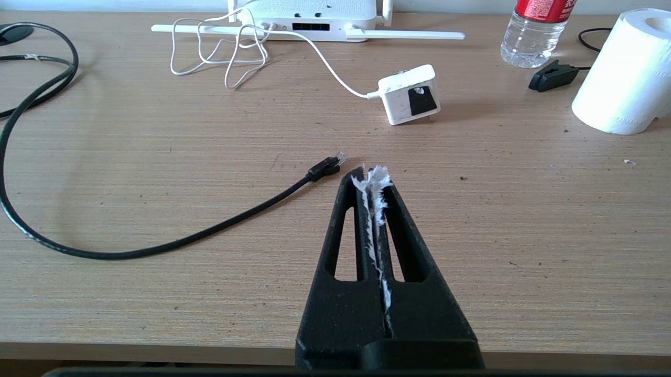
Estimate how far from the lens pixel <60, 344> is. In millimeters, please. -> It's roughly 227 millimeters from the lens.
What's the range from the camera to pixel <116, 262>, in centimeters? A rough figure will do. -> Roughly 27 centimeters.
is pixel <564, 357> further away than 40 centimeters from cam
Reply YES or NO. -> NO
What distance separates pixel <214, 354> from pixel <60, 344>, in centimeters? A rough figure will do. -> roughly 10 centimeters
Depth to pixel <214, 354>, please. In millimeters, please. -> The depth is 228 millimeters.
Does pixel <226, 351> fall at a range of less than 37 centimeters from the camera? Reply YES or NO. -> YES
